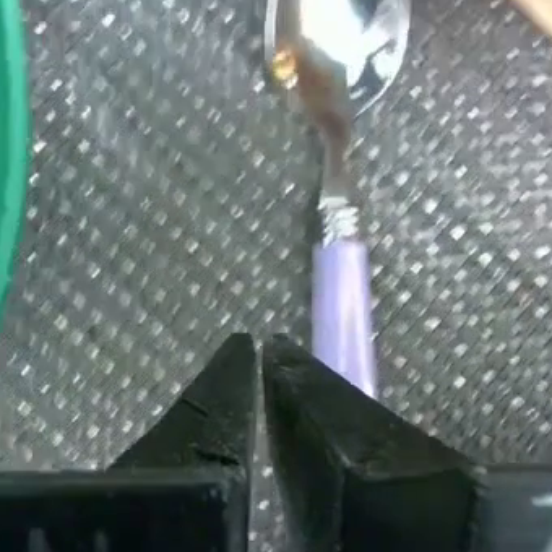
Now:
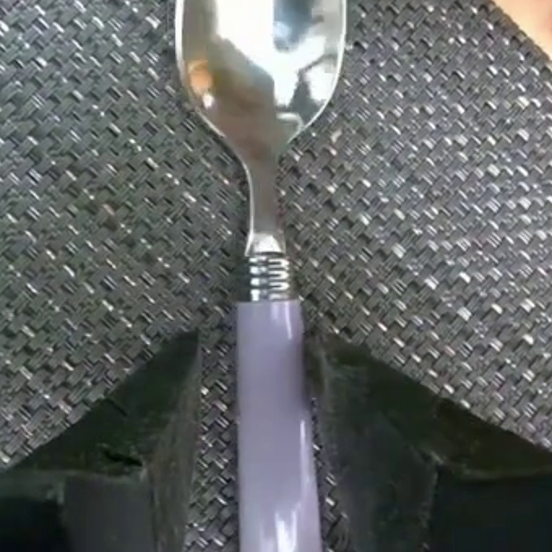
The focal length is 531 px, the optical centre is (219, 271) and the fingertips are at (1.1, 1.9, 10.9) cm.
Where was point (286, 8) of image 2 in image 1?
[358, 4]
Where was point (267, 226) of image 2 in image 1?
[337, 187]
